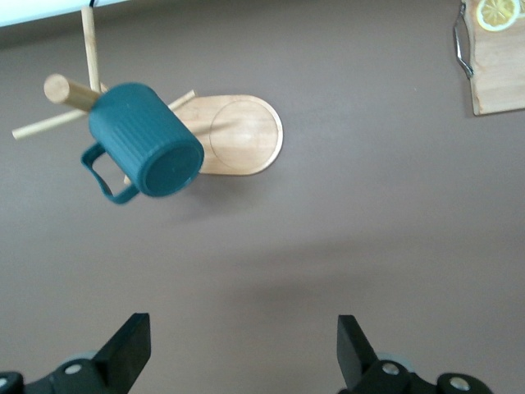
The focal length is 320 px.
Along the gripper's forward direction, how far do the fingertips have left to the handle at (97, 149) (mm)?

I'd say 184 millimetres.

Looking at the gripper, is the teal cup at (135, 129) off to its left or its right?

Left, no doubt.

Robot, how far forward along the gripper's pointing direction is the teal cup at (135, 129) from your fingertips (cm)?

14.3 centimetres.

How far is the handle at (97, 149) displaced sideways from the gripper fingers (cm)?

Looks like 17.0 centimetres left.

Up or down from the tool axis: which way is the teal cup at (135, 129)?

Shift up.

